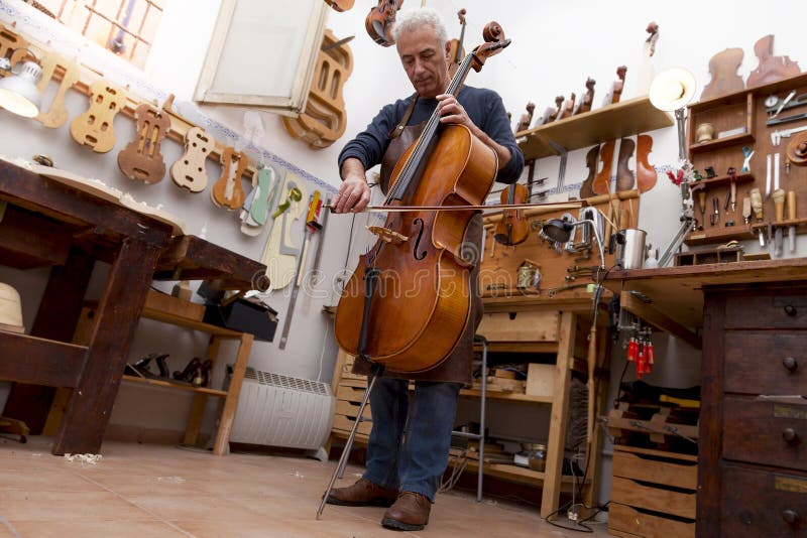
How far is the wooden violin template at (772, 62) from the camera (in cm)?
297.3
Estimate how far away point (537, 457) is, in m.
2.539
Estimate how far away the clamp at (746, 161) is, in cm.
284.8
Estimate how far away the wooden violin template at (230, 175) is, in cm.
331.8
